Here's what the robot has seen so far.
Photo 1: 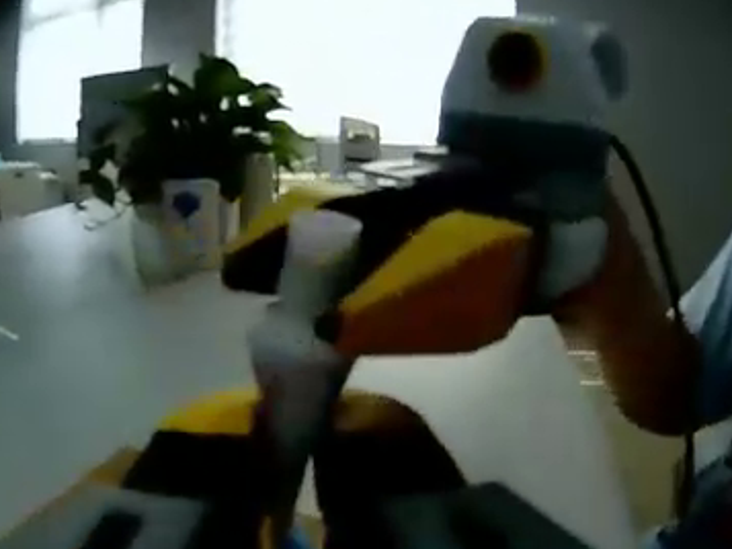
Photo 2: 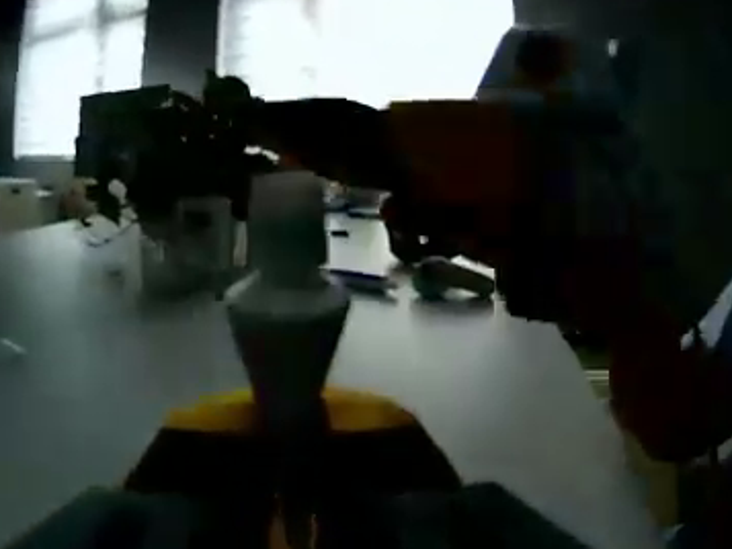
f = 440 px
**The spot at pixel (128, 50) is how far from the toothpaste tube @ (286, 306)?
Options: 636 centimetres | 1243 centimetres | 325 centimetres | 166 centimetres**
325 centimetres

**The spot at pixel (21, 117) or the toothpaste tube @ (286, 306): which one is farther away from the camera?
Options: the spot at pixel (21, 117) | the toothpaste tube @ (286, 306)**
the spot at pixel (21, 117)

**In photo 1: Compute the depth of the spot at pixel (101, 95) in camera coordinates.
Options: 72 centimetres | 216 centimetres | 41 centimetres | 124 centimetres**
216 centimetres

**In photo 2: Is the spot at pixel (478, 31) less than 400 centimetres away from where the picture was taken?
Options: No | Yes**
Yes

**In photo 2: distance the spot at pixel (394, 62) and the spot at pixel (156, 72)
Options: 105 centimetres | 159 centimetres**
159 centimetres

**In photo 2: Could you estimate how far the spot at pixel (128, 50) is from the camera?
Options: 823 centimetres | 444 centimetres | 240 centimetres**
240 centimetres

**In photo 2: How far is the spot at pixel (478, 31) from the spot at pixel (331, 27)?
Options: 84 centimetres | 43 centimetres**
84 centimetres

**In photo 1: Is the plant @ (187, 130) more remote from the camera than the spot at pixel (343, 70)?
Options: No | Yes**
No

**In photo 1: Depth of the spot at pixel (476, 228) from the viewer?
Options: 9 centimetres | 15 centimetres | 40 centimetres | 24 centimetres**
9 centimetres

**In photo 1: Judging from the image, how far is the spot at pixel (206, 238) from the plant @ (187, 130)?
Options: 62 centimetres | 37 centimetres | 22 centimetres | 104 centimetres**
22 centimetres

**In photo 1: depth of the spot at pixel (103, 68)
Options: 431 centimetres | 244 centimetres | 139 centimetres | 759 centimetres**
244 centimetres

